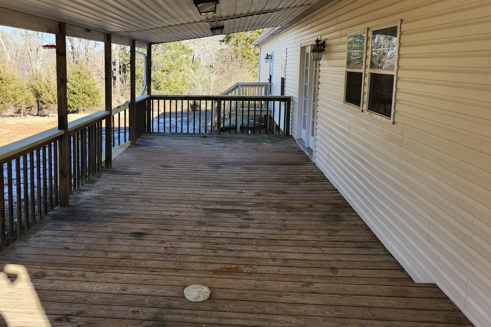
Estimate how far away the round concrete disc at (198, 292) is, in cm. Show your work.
Endpoints: (183, 293), (210, 293)
True size: about 18.8 cm
Size in pixels = 210 - 183 = 27 px
Focal length: about 410 px
Distance from the camera = focal length * true size / size in pixels = 410 * 18.8 / 27 = 285.5 cm
